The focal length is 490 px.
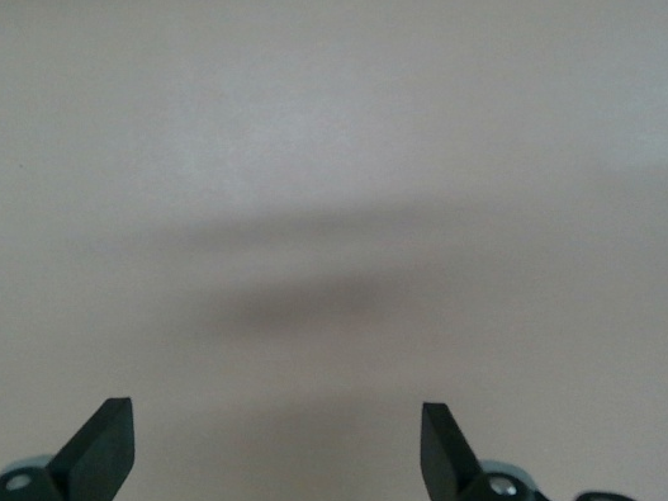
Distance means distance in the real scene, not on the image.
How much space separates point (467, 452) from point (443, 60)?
46.0 cm

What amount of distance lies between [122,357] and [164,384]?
2.08 inches

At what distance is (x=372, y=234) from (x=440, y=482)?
40.0cm

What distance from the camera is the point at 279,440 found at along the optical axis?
0.54 metres

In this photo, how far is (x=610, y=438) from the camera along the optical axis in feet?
1.93

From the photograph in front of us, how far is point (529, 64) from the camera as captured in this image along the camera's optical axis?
1.685 feet

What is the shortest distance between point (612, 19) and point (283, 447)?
1.896ft

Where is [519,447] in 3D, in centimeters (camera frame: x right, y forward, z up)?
(21.1, 57.5, -22.4)

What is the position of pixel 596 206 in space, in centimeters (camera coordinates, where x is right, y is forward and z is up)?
(28.7, 54.4, 4.9)

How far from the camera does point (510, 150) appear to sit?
0.52m

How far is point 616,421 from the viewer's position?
58.5 centimetres

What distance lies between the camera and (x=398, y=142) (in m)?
0.51

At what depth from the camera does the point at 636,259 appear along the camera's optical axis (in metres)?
0.56

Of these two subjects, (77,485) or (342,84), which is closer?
(77,485)

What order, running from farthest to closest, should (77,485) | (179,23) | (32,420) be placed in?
(32,420), (179,23), (77,485)

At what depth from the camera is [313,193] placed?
1.662 feet

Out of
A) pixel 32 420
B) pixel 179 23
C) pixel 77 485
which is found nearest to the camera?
pixel 77 485

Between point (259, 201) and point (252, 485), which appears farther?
point (252, 485)

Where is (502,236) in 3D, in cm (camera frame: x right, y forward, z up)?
(18.2, 53.7, 1.6)

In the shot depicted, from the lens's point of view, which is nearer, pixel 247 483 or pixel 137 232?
pixel 137 232

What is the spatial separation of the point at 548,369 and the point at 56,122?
1.925 feet

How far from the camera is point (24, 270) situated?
0.48 m
